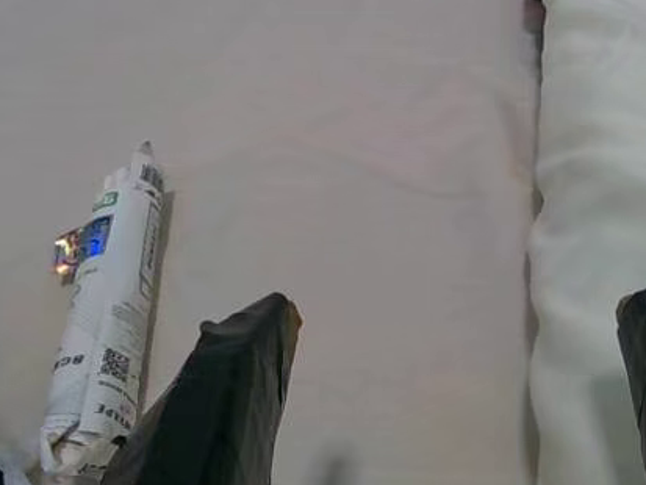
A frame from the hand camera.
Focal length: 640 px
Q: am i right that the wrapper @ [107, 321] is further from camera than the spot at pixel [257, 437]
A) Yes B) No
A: A) Yes
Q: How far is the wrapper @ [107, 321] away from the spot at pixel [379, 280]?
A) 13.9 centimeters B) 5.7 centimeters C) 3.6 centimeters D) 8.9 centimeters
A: D) 8.9 centimeters
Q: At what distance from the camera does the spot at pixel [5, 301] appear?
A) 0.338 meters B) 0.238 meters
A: B) 0.238 meters
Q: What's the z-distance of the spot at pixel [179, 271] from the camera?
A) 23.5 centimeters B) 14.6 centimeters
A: A) 23.5 centimeters
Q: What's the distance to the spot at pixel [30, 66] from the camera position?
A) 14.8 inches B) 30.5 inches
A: A) 14.8 inches
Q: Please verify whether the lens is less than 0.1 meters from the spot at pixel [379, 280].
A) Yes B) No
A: B) No
